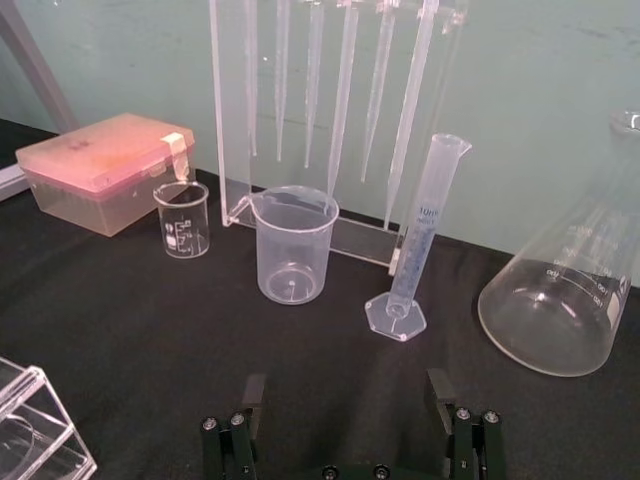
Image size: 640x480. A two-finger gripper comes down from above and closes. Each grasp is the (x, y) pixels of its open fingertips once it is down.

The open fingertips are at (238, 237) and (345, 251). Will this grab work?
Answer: Yes

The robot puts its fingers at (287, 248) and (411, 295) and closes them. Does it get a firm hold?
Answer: No

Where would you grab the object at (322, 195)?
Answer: [[234, 238], [349, 244]]

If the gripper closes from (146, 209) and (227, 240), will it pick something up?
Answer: Yes

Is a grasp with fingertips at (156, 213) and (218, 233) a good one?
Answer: Yes

